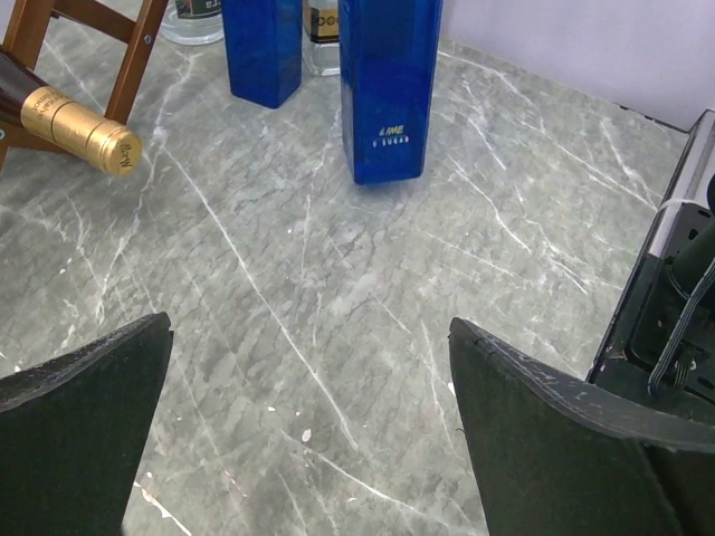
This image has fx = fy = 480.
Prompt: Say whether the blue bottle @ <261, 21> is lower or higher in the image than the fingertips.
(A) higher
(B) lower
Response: A

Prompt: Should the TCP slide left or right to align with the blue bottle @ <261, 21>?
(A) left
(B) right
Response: A

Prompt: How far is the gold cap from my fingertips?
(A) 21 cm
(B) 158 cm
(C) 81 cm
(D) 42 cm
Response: A

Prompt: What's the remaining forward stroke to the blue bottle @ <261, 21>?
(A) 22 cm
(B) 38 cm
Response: B

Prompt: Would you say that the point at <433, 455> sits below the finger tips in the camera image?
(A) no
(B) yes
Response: B

